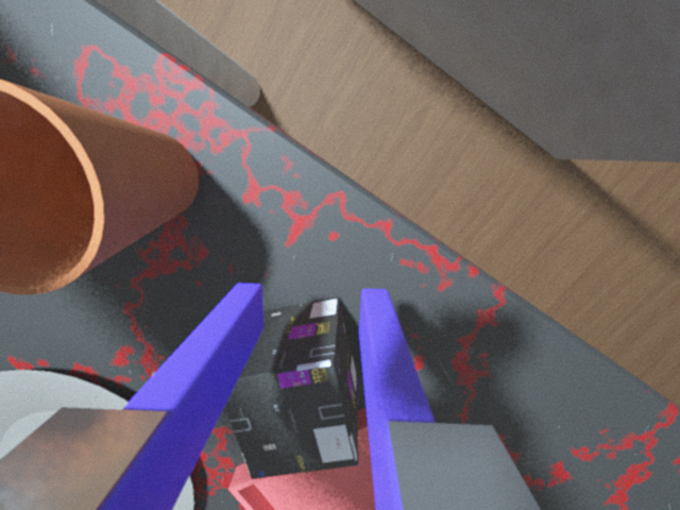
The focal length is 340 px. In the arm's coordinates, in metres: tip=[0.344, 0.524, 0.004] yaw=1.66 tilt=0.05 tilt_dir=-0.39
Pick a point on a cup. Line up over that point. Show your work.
Cup: pixel (61, 193)
Where the gripper would land: (324, 262)
Offset right in the picture: about -0.133 m
Offset up in the picture: about 0.043 m
Picture right, in the arm's axes = (cos(yaw), sin(yaw)) = (cos(1.66), sin(1.66)) = (-0.089, 0.996)
Picture up, in the arm's axes = (-sin(yaw), cos(yaw)) = (-0.996, -0.089)
Move = offset right * picture right + offset up * picture up = -0.133 * (-0.089, 0.996) + 0.043 * (-0.996, -0.089) = (-0.031, -0.136) m
New position = tip + move = (0.344, 0.524) + (-0.031, -0.136) = (0.313, 0.388) m
Distance to move = sqrt((-0.031)^2 + (-0.136)^2) = 0.139 m
Lined up before the move (within 0.02 m)? 0.139 >= 0.02, so no
